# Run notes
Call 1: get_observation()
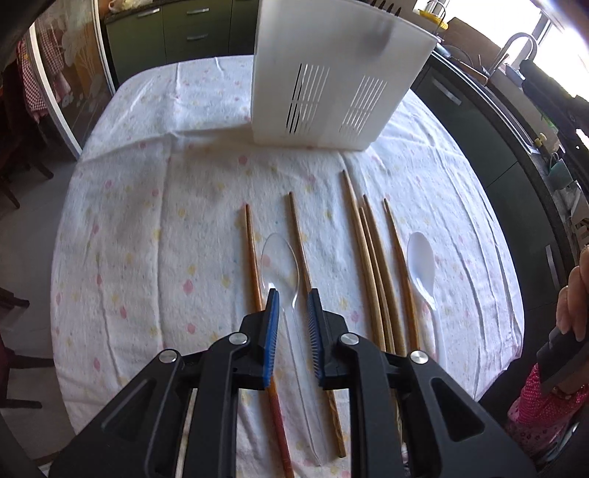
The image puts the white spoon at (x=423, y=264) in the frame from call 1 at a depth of 0.193 meters.
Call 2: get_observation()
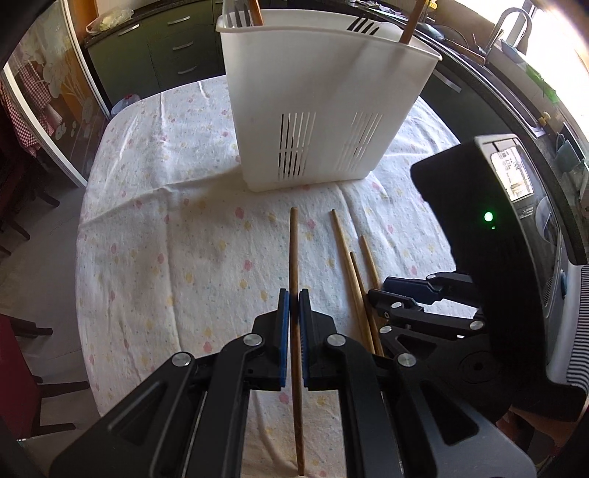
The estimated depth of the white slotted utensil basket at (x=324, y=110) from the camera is 0.134 meters.
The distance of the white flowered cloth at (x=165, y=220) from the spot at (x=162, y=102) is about 0.237 meters.
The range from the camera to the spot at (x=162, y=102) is 0.274 meters.
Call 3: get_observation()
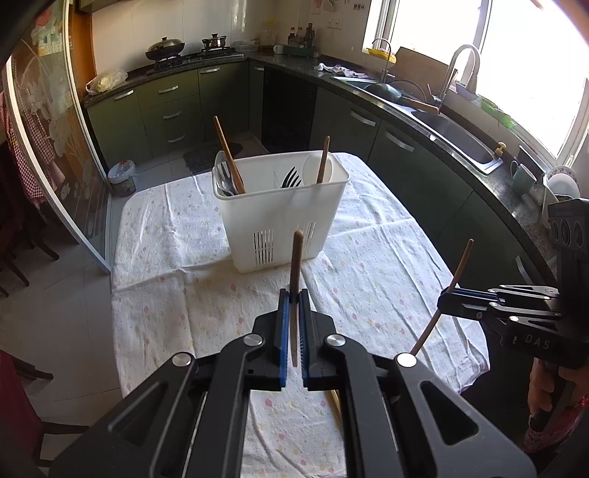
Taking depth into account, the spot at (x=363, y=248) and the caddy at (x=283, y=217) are 0.190 meters apart.
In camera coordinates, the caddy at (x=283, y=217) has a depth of 0.252 meters.
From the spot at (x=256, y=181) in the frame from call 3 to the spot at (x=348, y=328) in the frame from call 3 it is 0.233 meters.
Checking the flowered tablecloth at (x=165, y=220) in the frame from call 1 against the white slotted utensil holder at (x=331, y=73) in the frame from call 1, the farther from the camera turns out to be the flowered tablecloth.
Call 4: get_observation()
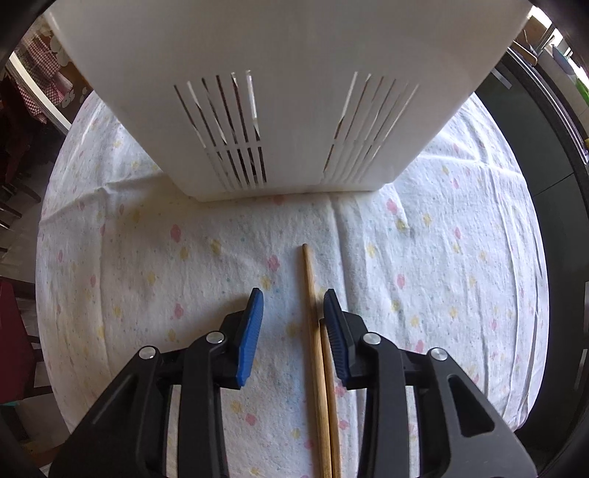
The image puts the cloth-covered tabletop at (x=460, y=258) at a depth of 0.140 meters.
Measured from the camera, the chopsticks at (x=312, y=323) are 0.126 meters away.
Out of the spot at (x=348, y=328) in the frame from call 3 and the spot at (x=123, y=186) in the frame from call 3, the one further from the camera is the spot at (x=123, y=186) in the frame from call 3.
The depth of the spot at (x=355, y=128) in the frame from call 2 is 0.155 meters.
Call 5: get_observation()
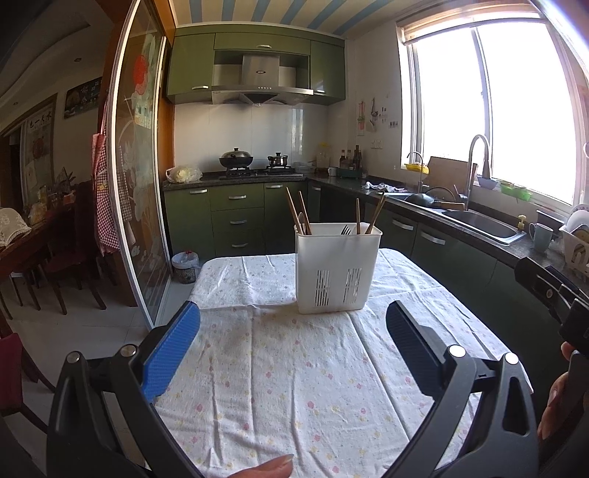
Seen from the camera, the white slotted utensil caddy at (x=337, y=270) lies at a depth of 0.377 meters.
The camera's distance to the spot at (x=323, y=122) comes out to 2.411 meters.
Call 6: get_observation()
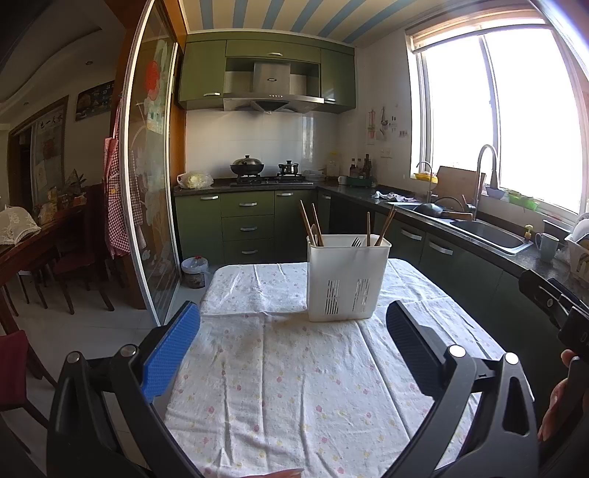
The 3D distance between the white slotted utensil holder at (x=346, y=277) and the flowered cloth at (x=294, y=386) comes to 0.201 meters.
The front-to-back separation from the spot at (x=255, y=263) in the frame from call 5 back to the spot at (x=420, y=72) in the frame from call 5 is 0.613 meters.
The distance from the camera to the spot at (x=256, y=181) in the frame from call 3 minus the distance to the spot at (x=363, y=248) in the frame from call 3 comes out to -0.112 meters.
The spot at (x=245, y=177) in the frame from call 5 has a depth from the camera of 1.911 meters.
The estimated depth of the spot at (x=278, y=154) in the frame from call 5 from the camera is 2.154 meters.
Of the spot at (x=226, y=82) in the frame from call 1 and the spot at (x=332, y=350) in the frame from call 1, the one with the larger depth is the spot at (x=226, y=82) in the frame from call 1.
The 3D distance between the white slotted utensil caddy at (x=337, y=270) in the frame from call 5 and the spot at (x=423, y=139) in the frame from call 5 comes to 1.640 meters.
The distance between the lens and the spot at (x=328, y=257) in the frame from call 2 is 0.201 meters.
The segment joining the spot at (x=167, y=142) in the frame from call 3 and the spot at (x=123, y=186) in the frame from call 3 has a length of 0.511 meters.
